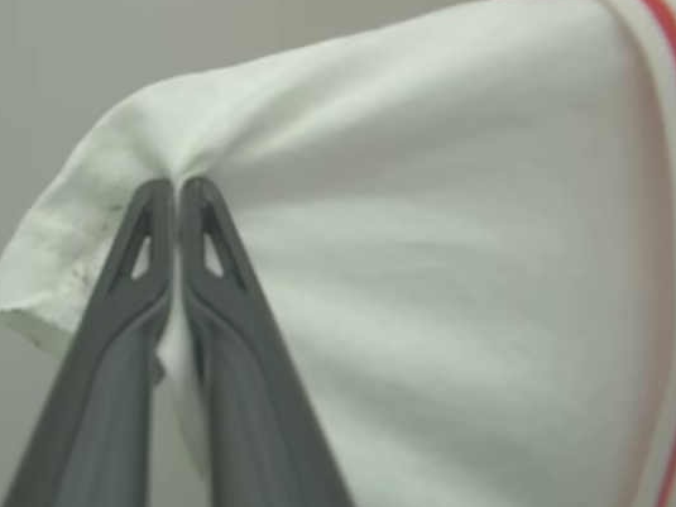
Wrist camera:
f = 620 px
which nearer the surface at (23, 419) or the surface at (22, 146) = The surface at (22, 146).
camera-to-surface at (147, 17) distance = 27.7cm.
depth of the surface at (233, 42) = 29.4cm.
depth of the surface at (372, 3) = 30.4cm.
